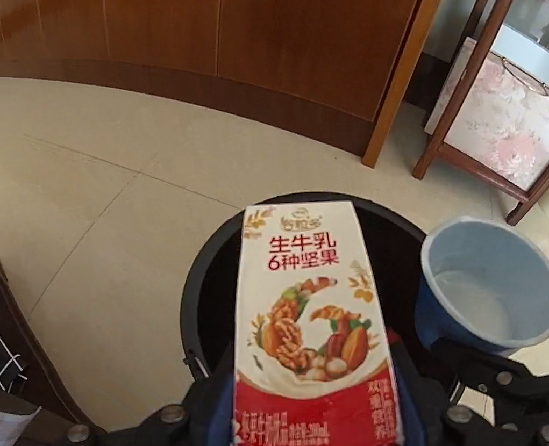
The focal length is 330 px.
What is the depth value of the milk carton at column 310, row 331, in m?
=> Its depth is about 0.100 m.
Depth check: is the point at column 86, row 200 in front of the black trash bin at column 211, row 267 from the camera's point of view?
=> no
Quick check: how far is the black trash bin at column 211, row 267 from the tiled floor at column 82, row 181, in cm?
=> They're about 55.2 cm apart.
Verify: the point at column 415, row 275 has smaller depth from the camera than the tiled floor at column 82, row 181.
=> yes
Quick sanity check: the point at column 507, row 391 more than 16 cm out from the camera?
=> no
